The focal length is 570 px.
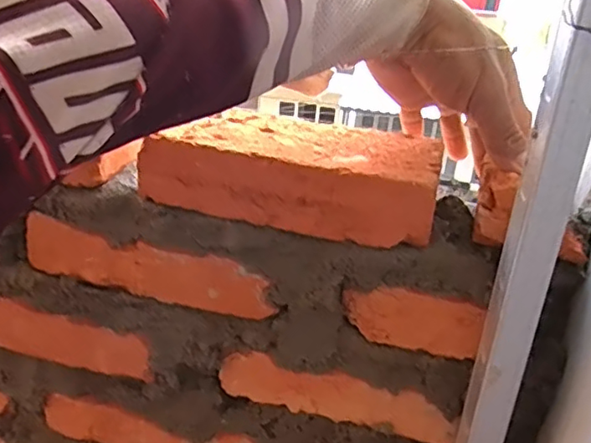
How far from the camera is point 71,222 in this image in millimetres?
403

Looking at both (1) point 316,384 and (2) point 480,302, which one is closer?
(2) point 480,302

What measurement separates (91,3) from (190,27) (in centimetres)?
3.7

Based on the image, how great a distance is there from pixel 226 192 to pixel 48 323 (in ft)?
0.619

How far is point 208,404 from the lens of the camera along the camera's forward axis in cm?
42.9

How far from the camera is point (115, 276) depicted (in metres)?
0.407

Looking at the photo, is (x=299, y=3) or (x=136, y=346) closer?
(x=299, y=3)

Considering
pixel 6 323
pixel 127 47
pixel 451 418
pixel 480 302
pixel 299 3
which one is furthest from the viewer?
pixel 6 323

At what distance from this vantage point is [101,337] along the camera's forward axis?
0.417m

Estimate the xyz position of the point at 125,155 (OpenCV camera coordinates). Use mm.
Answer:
(-125, -49, 416)

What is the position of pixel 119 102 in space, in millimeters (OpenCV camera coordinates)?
(-64, -43, 207)

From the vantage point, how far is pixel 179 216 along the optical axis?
37.6 centimetres

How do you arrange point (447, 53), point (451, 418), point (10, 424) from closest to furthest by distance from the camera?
point (447, 53) < point (451, 418) < point (10, 424)

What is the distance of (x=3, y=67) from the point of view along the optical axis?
173mm

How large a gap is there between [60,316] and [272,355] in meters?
0.165

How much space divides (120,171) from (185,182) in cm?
7.1

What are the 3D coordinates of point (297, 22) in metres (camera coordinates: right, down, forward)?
(0.001, -0.088, 0.251)

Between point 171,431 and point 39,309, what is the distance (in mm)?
139

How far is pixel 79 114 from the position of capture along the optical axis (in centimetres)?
19.7

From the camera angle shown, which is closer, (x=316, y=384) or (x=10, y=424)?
(x=316, y=384)

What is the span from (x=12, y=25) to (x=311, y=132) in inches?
9.65

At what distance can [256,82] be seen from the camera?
0.855 ft

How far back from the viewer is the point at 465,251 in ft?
1.115
